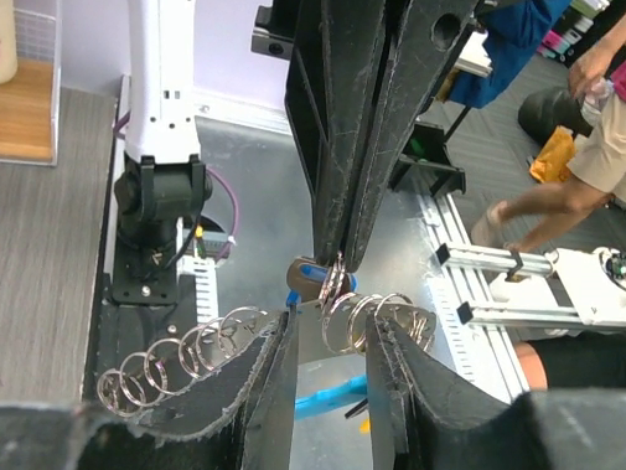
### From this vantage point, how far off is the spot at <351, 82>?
14.6 cm

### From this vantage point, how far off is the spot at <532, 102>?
332.2 cm

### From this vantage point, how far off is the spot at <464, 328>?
73.0 cm

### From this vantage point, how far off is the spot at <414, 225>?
83.6 cm

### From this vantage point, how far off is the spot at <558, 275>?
86.6 cm

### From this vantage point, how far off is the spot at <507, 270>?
83.7 cm

